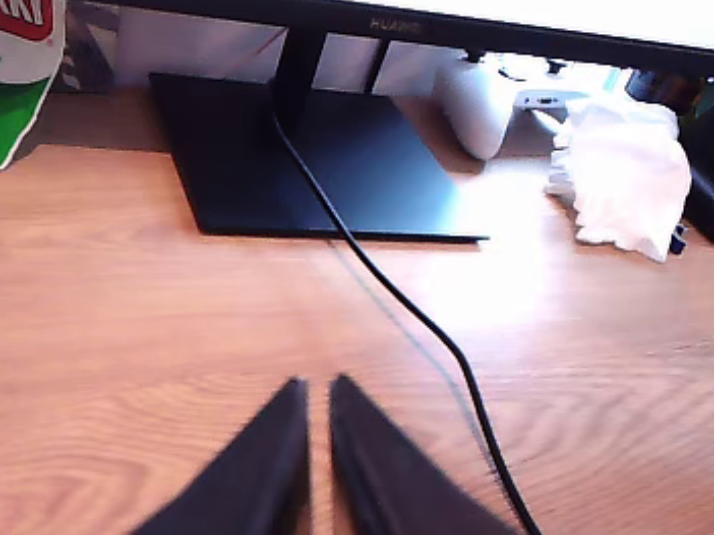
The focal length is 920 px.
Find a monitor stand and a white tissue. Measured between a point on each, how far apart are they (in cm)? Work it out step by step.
Monitor stand: at (391, 192), depth ~ 57.8 cm
White tissue: at (619, 171), depth ~ 61.6 cm
Offset in the image plane ~ 15.6 cm
Depth offset = 61.6 - 57.8 = 3.8 cm
Distance = sqrt(offset in the image plane**2 + depth offset**2) = sqrt(15.6**2 + 3.8**2) = 16.1 cm
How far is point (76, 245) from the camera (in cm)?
46.1
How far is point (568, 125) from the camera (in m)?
0.622
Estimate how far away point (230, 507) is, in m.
0.093
